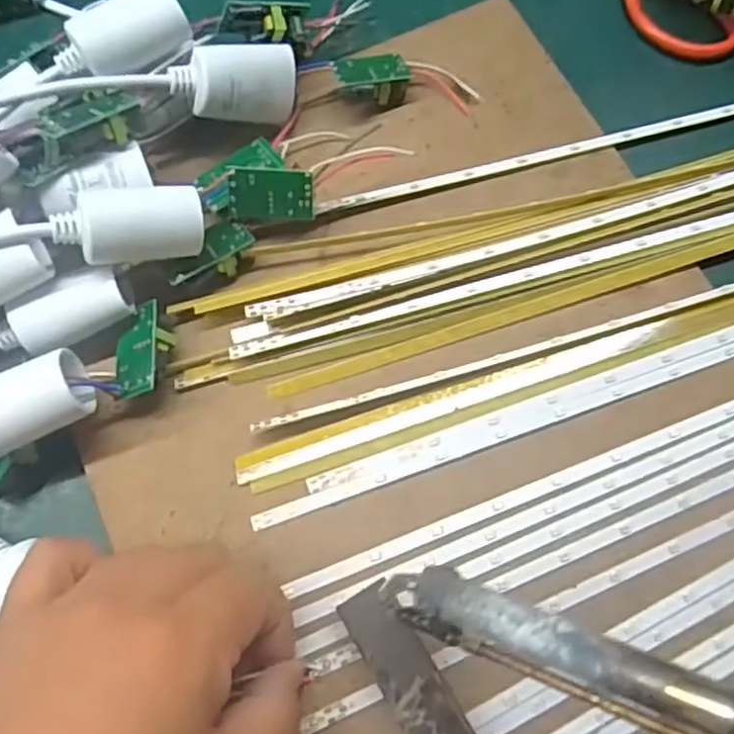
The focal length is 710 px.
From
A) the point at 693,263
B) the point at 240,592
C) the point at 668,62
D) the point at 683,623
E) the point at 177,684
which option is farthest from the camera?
the point at 668,62

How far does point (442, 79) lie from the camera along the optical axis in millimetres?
330

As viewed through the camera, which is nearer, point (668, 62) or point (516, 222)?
point (516, 222)

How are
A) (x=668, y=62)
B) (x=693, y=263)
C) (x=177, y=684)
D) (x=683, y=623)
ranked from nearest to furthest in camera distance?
(x=177, y=684) < (x=683, y=623) < (x=693, y=263) < (x=668, y=62)

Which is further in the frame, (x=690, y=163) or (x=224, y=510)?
(x=690, y=163)

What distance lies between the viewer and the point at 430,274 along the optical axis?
29.2 cm

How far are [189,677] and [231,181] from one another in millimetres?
187

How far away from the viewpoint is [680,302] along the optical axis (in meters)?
0.292

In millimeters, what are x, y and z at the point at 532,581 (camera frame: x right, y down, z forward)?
(62, 79, 264)

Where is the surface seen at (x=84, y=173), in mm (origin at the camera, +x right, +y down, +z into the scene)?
(-109, -75, 274)

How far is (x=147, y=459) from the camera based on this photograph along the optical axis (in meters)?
0.280

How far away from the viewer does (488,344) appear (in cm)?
29.1

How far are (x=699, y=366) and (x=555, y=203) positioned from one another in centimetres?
9.1

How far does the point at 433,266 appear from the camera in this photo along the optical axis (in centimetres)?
29.2

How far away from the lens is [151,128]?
305 millimetres

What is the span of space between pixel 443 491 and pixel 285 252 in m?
0.122

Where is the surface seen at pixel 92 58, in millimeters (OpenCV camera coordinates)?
(-107, -120, 275)

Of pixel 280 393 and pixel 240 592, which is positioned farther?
pixel 280 393

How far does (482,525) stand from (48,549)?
0.152m

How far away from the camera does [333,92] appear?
1.080ft

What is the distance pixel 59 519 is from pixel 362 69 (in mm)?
230

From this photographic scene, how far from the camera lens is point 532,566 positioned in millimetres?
266

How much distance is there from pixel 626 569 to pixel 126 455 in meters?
0.196
